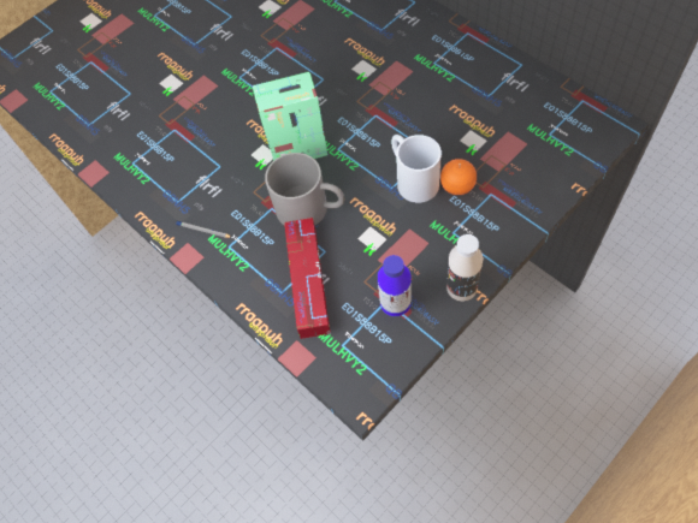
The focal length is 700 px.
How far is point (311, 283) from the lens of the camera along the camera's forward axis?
1.100 m

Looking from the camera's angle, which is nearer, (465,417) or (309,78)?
(309,78)

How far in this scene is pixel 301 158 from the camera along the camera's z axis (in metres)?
1.155

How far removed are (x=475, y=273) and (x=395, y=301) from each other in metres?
0.127

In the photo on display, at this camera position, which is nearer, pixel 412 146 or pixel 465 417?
pixel 412 146

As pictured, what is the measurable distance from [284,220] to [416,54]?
0.447 m

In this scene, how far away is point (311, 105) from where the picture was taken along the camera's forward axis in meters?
1.136

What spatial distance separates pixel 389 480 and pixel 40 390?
3.071 feet

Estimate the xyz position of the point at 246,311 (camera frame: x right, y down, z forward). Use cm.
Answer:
(-16.5, 8.1, 112.9)

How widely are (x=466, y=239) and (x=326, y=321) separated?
0.246 meters

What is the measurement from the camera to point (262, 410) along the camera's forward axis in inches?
69.39

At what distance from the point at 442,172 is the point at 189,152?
467 millimetres

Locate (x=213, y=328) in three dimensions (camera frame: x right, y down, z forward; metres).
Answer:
(-0.362, 0.180, 1.879)

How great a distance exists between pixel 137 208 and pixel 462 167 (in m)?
0.571

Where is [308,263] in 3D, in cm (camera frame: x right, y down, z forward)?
(-6.4, 0.4, 111.6)

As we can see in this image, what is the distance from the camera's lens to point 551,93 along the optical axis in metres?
1.286

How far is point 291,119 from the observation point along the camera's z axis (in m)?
1.154

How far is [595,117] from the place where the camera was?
4.109ft

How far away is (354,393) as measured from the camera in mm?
1051

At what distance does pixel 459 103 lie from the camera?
50.85 inches
